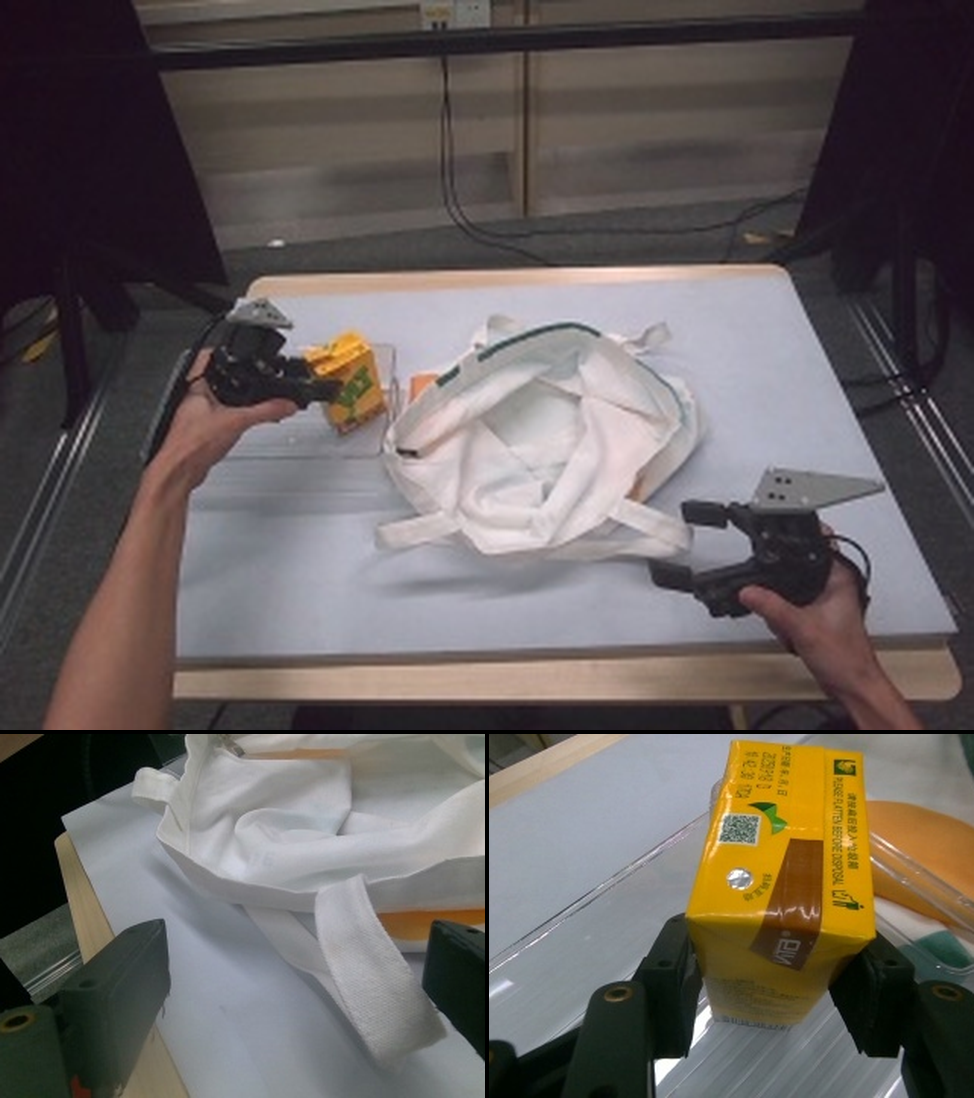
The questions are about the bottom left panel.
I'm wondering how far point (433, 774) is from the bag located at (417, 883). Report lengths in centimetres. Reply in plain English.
Between the bag located at (417, 883) and point (433, 774), the distance is 18.7 cm.
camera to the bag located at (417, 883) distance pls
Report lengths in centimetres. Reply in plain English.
From the lens, the bag located at (417, 883) is about 15.3 cm away.
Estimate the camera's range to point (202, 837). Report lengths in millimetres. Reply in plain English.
The z-distance from the camera to point (202, 837) is 274 mm.
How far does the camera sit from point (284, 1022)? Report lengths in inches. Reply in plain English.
Relative to the camera, point (284, 1022) sits at a depth of 6.8 in.
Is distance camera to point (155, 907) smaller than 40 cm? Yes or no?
yes
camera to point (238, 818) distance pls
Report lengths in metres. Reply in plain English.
Point (238, 818) appears at a camera distance of 0.286 m.
